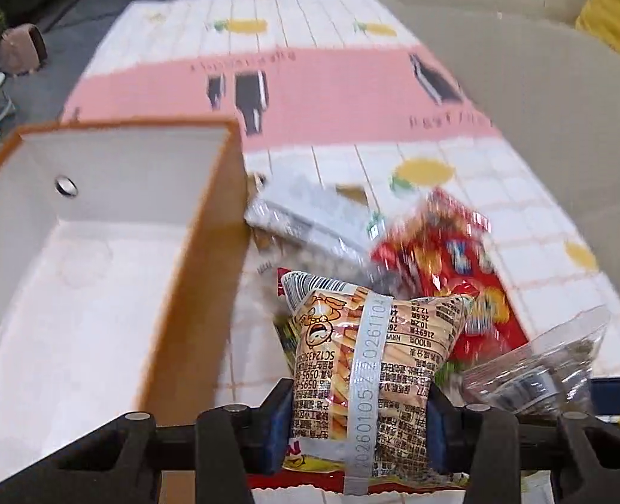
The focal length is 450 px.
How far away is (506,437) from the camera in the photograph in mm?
80

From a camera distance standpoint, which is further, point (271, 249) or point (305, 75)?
point (305, 75)

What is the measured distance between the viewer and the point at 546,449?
8.0cm

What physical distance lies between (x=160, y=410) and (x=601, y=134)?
66.5 cm

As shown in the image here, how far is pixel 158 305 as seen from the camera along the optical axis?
0.340 m

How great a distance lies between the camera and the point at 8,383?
0.942 ft

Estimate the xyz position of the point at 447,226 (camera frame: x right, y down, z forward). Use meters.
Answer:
(0.121, -0.024, 0.383)

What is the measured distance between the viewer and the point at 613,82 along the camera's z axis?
0.675 metres

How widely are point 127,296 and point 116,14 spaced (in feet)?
8.096

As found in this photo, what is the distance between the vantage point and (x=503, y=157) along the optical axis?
477 mm

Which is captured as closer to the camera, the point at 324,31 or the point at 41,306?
the point at 41,306

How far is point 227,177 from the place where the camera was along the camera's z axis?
29.6 cm

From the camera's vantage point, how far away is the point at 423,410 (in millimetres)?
123

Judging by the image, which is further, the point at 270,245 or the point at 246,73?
the point at 246,73

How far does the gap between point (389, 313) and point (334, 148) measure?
0.364 m

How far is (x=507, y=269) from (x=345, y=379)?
28.7 cm

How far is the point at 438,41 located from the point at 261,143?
46.0 cm

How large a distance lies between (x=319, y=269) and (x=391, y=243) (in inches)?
2.33

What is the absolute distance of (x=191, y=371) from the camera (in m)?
0.237

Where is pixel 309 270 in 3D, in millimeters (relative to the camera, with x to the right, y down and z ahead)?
(-1, 15, 348)

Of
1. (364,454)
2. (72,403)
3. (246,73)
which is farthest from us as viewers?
(246,73)

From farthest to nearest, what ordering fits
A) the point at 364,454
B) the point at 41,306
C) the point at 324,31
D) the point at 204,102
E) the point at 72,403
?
1. the point at 324,31
2. the point at 204,102
3. the point at 41,306
4. the point at 72,403
5. the point at 364,454

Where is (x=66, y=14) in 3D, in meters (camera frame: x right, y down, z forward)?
(-1.632, -1.563, 2.316)
